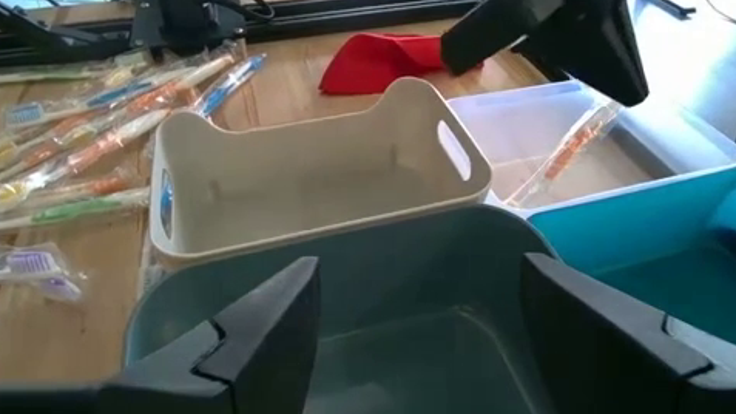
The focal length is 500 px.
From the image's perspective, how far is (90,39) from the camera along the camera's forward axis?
538 millimetres

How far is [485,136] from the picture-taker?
39.8 cm

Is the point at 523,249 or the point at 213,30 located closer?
the point at 523,249

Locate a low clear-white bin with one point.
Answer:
[619,164]

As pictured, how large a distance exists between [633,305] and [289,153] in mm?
323

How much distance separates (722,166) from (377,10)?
432 mm

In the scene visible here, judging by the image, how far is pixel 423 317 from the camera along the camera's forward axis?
306mm

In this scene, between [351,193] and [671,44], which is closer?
[351,193]

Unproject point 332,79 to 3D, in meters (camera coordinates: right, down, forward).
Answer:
(-0.035, -0.128, 0.499)

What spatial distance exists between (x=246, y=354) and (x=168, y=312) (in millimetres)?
198

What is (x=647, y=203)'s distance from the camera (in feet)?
1.003

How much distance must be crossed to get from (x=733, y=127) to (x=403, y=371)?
6.965 feet

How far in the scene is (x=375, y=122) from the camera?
385mm

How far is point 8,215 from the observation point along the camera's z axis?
0.352 m

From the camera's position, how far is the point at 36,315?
317 mm

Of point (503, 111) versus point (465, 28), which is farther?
point (503, 111)

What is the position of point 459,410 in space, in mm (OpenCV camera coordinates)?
(49, 108, 270)

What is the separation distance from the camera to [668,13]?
2.596 m
